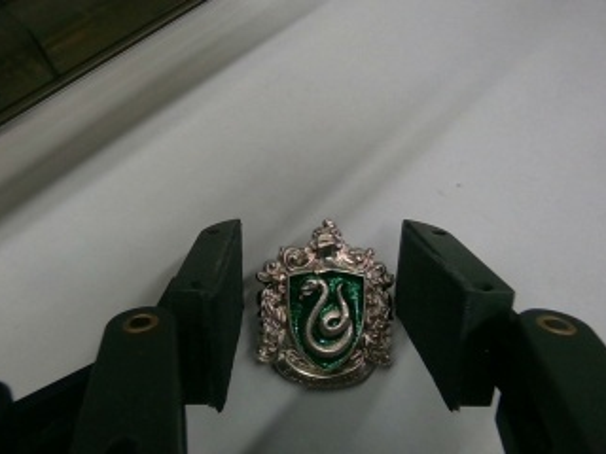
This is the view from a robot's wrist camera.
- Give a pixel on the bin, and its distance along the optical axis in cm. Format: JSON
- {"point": null, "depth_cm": null}
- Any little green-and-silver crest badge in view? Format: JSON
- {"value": true}
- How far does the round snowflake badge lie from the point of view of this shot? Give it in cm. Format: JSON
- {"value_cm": null}
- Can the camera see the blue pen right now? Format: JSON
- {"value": false}
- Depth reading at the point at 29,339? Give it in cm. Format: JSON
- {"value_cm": 10.6}
